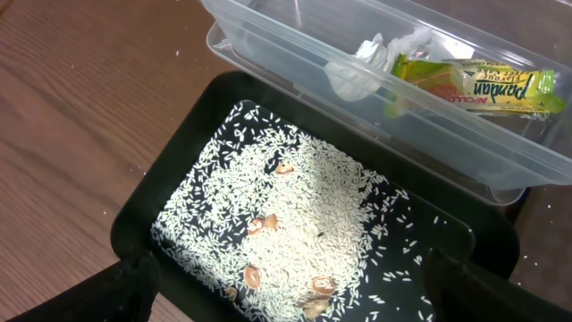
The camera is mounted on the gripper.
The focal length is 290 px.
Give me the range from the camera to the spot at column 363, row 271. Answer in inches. 9.5in
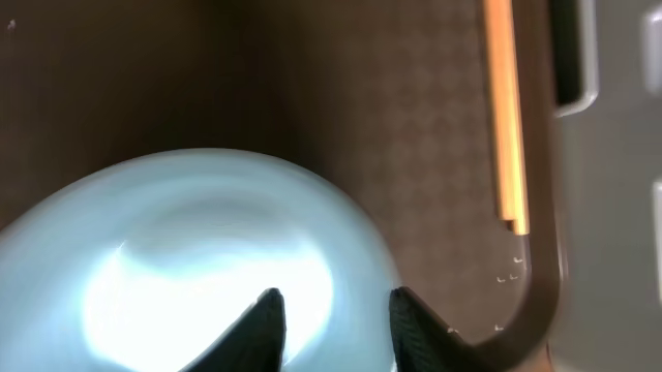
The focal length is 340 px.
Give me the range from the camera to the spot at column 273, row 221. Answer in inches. 5.2in
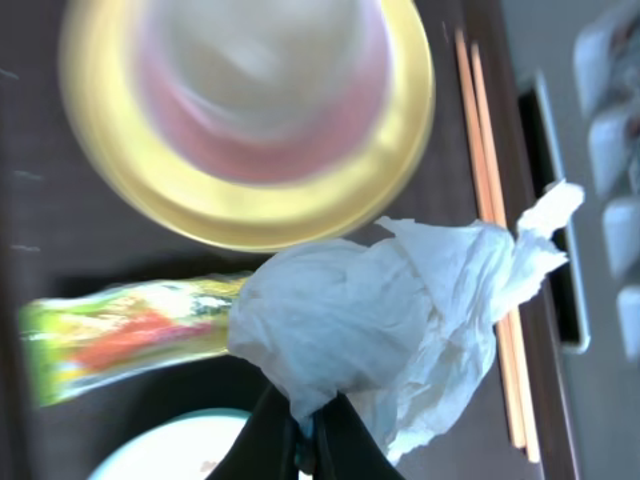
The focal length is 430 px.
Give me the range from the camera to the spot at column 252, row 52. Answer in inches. 9.4in
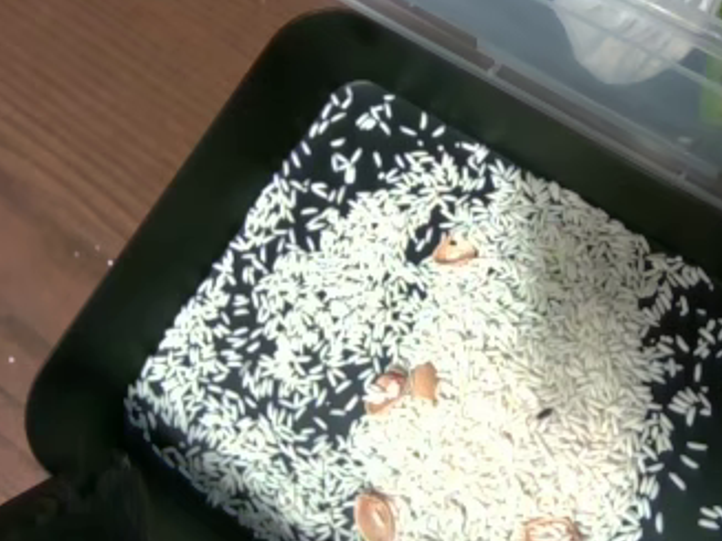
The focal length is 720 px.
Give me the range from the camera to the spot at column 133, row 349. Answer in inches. 11.3in
